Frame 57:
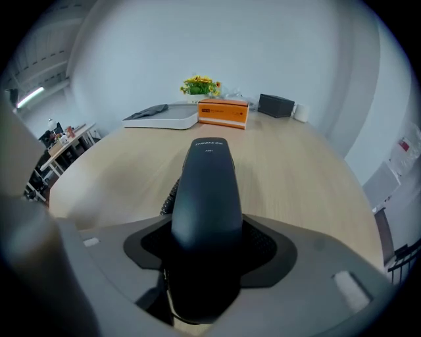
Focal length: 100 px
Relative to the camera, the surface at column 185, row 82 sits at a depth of 421 millimetres.
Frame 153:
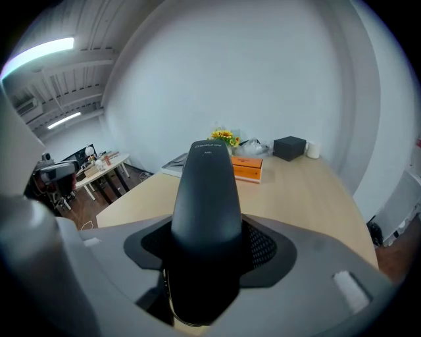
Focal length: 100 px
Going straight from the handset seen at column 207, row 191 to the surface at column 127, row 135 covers 2836 millimetres.
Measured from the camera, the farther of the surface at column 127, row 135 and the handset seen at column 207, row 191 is the surface at column 127, row 135.
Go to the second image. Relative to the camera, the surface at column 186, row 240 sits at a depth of 72 millimetres.
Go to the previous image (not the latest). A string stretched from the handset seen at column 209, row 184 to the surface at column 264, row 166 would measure 130 millimetres.
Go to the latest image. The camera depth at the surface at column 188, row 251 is 69 millimetres.
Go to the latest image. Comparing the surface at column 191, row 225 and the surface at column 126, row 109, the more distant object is the surface at column 126, row 109.
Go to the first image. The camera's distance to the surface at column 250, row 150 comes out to 215 millimetres.
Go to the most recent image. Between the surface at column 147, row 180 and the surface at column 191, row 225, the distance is 596 millimetres.
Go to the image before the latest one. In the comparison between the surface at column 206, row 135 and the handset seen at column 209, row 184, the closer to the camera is the handset seen at column 209, row 184.
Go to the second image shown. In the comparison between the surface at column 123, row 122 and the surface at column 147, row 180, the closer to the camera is the surface at column 147, row 180.
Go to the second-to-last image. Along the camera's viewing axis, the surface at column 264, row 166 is 177 millimetres out.
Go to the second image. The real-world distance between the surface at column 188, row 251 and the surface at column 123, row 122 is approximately 2854 millimetres.
